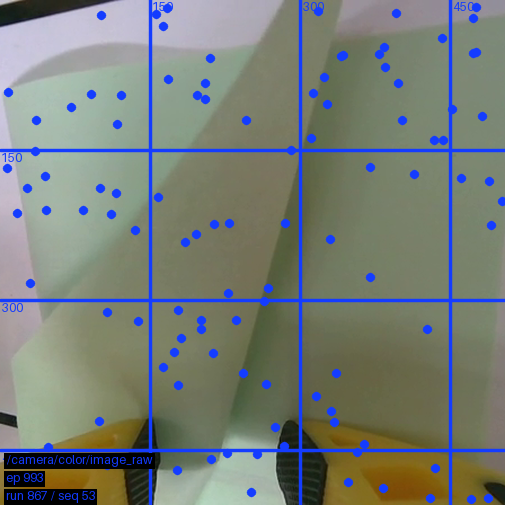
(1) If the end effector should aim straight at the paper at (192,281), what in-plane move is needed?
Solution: left by 0.7 cm / up by 3.2 cm
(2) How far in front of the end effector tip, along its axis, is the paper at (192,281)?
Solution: 1.0 cm
